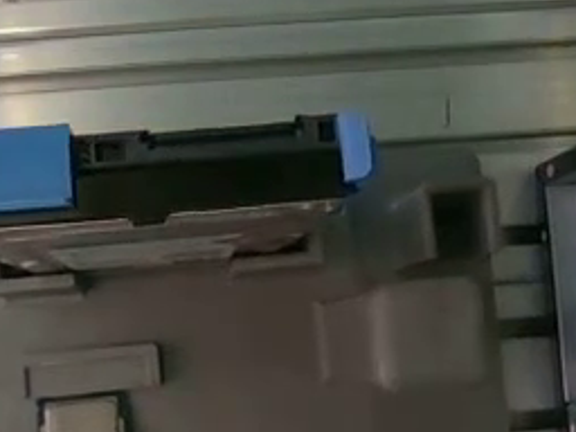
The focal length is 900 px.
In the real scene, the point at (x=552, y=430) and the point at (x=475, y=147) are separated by 126mm, point to point.
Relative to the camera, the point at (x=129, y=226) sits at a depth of 225mm.
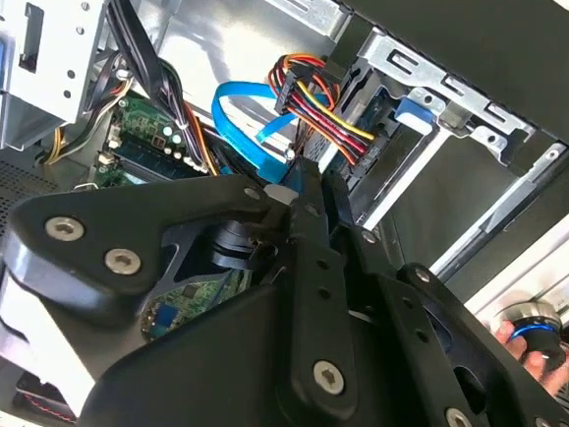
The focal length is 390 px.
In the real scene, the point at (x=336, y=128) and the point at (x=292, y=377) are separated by 137mm, point to point.
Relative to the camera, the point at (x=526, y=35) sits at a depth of 136mm.
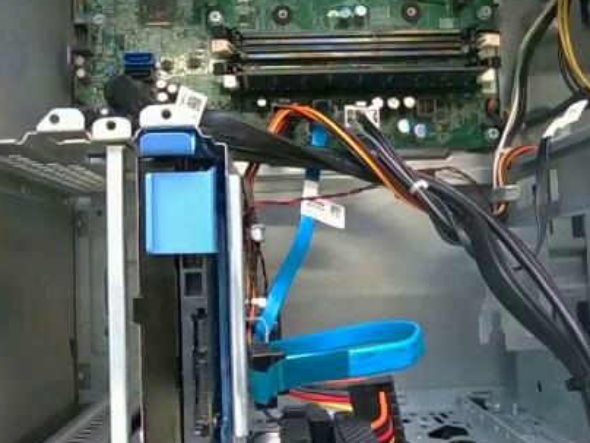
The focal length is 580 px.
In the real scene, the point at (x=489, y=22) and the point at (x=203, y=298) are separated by 250mm, point to point.
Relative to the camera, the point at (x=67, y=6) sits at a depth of 323mm.
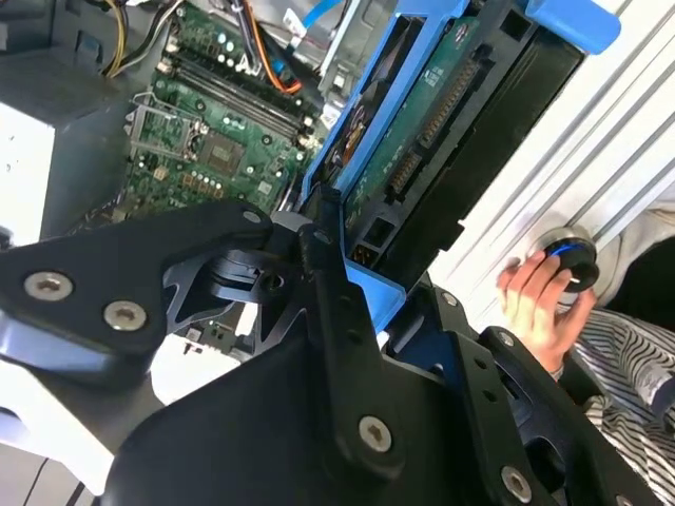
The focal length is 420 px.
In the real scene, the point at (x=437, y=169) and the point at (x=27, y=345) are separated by 100mm, point to point.
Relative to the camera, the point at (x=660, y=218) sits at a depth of 679mm.
